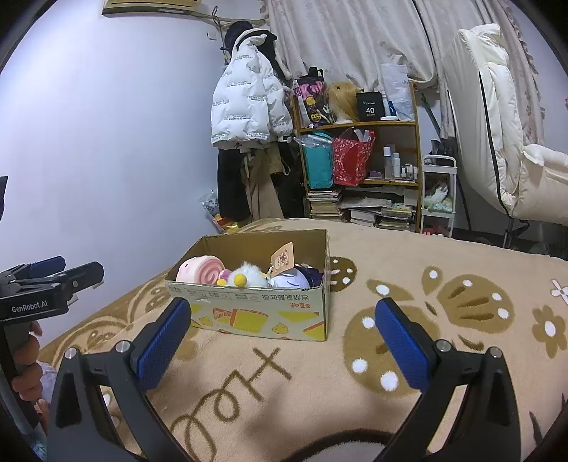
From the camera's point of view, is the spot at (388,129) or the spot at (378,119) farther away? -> The spot at (388,129).
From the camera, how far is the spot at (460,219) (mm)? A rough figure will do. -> Around 1070 mm.
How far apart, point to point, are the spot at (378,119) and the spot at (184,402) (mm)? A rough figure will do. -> Around 1271 mm.
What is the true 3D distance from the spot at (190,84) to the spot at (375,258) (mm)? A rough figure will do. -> Around 1542 mm.
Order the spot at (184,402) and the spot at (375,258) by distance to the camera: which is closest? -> The spot at (184,402).
